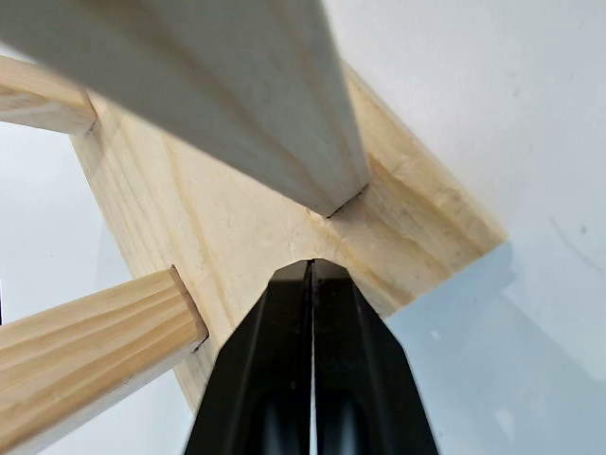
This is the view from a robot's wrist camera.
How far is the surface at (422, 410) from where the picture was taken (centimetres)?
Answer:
around 5 cm
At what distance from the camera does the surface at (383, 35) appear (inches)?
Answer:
around 4 in
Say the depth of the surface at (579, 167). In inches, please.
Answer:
around 3 in
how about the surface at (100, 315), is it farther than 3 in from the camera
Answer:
yes
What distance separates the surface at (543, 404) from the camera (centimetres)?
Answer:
around 9 cm
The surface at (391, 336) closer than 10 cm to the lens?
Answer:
yes
